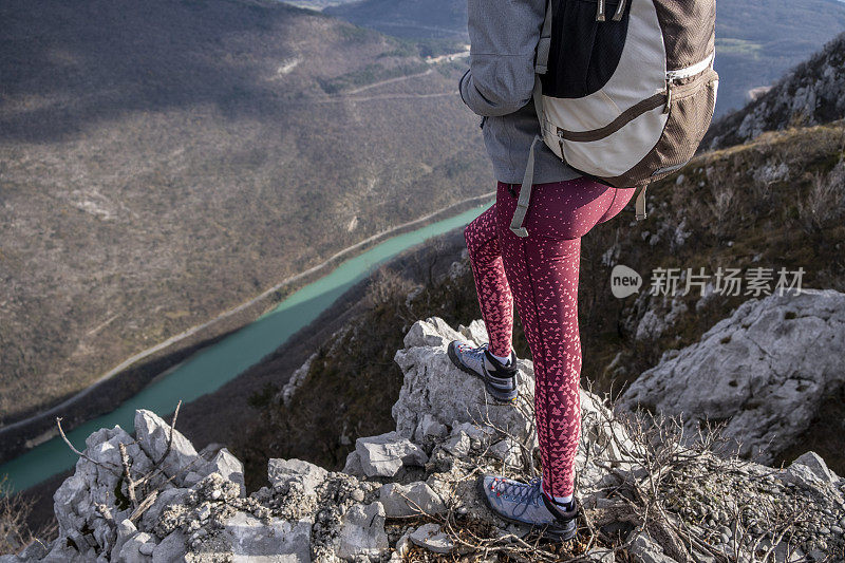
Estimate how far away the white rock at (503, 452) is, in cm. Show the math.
Endpoints: (489, 452), (521, 452)
Actual size ≈ 26.5 cm
Size in pixels = 521 - 489 = 32 px
Focal length ≈ 470 px
Depth = focal length · actual size / size in pixels = 470 · 26.5 / 32 = 389.2 cm
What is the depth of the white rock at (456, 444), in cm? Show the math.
Endpoints: (449, 453), (467, 435)
Actual size ≈ 22.0 cm
Size in pixels = √((467 - 449)² + (453 - 435)²) = 25 px
Depth = focal length · actual size / size in pixels = 470 · 22.0 / 25 = 413.6 cm
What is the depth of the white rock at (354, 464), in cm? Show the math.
Endpoints: (354, 450), (354, 476)
Actual size ≈ 25.1 cm
Size in pixels = 476 - 450 = 26 px
Depth = focal length · actual size / size in pixels = 470 · 25.1 / 26 = 453.7 cm
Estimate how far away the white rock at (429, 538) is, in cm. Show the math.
Endpoints: (410, 539), (452, 539)
Actual size ≈ 27.5 cm
Size in pixels = 452 - 410 = 42 px
Depth = focal length · actual size / size in pixels = 470 · 27.5 / 42 = 307.7 cm
